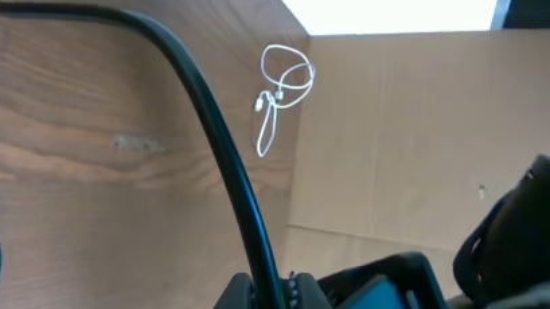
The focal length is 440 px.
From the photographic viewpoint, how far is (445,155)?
833 mm

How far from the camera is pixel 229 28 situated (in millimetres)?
617

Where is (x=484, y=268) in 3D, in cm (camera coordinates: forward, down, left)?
(18.2, 4.7, -8.7)

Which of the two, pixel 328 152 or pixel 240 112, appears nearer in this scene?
pixel 240 112

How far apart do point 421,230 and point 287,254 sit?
275 mm

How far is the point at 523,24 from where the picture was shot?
2.679 ft

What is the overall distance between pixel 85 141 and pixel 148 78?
0.106 meters

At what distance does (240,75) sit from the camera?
663mm

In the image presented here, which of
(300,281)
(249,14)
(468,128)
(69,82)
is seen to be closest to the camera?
(300,281)

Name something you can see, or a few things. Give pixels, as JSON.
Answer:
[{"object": "white cable", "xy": [266, 130]}]

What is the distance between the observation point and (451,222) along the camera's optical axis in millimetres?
817

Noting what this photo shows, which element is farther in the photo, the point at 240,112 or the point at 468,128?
the point at 468,128

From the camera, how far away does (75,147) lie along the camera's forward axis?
0.380 m

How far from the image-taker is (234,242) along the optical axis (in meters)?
0.703

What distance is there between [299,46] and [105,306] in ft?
2.087

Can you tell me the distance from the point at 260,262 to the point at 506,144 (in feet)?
2.731

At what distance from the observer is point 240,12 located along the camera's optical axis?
64.4cm

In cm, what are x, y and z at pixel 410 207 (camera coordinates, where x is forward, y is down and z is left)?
(84.4, 10.2, -26.1)
